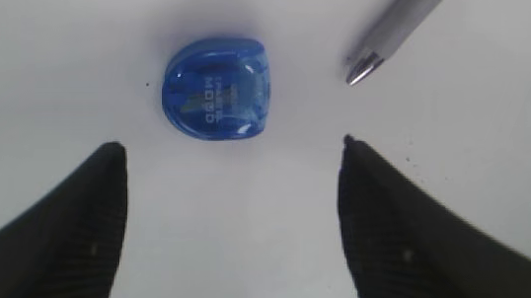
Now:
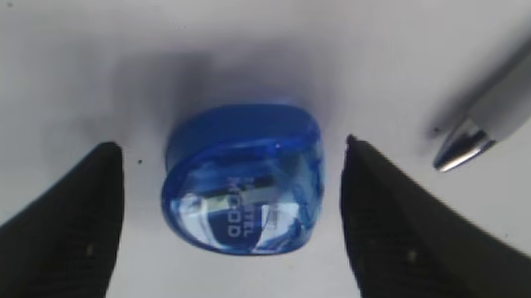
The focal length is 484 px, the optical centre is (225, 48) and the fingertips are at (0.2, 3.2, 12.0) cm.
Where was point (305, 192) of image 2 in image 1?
[257, 89]
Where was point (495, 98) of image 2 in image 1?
[381, 30]
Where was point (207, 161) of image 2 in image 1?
[191, 67]
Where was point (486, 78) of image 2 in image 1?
[376, 19]
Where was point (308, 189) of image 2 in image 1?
[259, 87]
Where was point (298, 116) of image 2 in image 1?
[251, 41]
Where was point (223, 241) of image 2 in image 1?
[203, 129]
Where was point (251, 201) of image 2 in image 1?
[220, 95]
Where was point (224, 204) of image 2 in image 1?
[202, 100]
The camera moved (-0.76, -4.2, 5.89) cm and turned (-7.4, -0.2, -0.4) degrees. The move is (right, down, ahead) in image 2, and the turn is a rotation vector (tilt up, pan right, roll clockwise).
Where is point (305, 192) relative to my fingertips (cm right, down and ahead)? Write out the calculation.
In image 1: (257, 89)
Lens distortion: small
Without the rotation = (257, 89) rotated by (7.4, 0.2, 0.4) degrees = (259, 27)
Parallax in y = 27 - 192 = -165 px
Pixels from centre = 27 - 48 = -21 px
Depth = (focal length * move down - pixels from centre * move ahead) / parallax = (484 * (-4.2) - (-21) * 5.89) / (-165) = (-2032.8 - (-123.69)) / (-165) = -1909.11 / (-165) = 11.6 cm
Right of the camera = (x - centre x) * depth / focal length = (305 - 225) * 11.6 / 484 = 1.9 cm
Down from the camera = (y - centre y) * depth / focal length = (192 - 48) * 11.6 / 484 = 3.5 cm
Offset = (right, down, depth) - fingertips = (1.9, 3.5, 11.6) - (0.2, 3.2, 12.0) = (1.7, 0.3, -0.4) cm
Between the fingers? yes
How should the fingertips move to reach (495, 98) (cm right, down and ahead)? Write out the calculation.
In image 1: (381, 30)
Lens distortion: small
Without the rotation = (381, 30) rotated by (7.4, 0.2, 0.4) degrees = (385, -32)
Parallax in y = -32 - 98 = -130 px
Pixels from centre = -32 - 48 = -80 px
Depth = (focal length * move down - pixels from centre * move ahead) / parallax = (484 * (-4.2) - (-80) * 5.89) / (-130) = (-2032.8 - (-471.2)) / (-130) = -1561.6 / (-130) = 12.0 cm
Right of the camera = (x - centre x) * depth / focal length = (495 - 225) * 12.0 / 484 = 6.7 cm
Down from the camera = (y - centre y) * depth / focal length = (98 - 48) * 12.0 / 484 = 1.2 cm
Offset = (right, down, depth) - fingertips = (6.7, 1.2, 12.0) - (0.2, 3.2, 12.0) = (6.5, -2.0, 0.0) cm
Between the fingers? no
